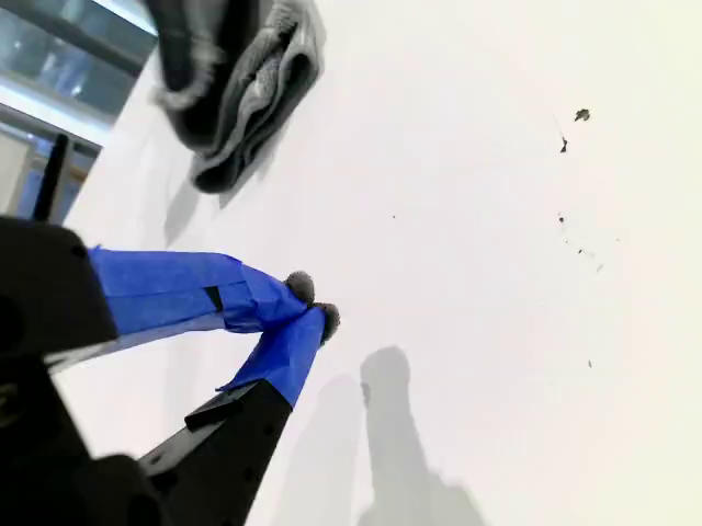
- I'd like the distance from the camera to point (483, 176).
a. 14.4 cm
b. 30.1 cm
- a
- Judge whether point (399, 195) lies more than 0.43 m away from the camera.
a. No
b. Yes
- a
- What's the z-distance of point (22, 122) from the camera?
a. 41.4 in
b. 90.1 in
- b
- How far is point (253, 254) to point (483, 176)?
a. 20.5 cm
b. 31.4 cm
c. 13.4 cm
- c
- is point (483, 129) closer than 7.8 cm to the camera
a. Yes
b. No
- b
